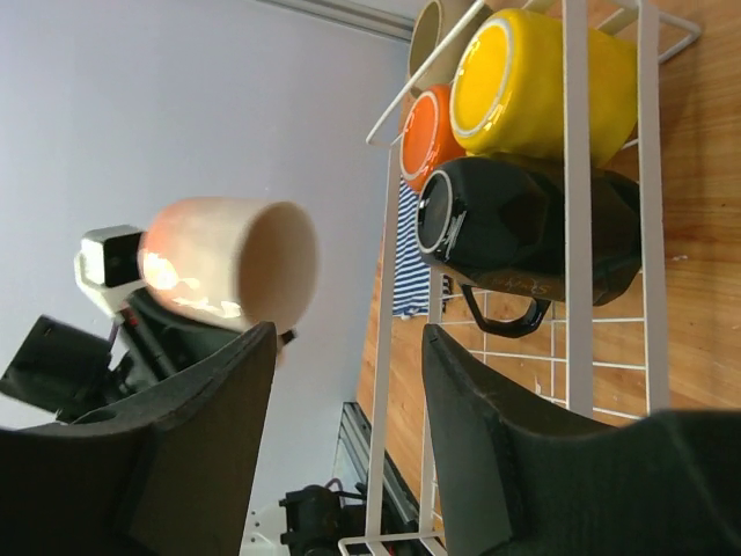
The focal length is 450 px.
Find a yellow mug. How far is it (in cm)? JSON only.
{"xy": [507, 83], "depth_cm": 24.4}
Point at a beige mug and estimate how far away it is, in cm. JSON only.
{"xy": [229, 263], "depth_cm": 26.1}
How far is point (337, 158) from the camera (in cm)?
83.3
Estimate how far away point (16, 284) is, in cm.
72.5
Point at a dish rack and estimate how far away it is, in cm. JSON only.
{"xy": [580, 329], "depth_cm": 21.1}
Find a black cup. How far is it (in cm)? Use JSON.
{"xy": [490, 213], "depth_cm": 22.6}
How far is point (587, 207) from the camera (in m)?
0.222
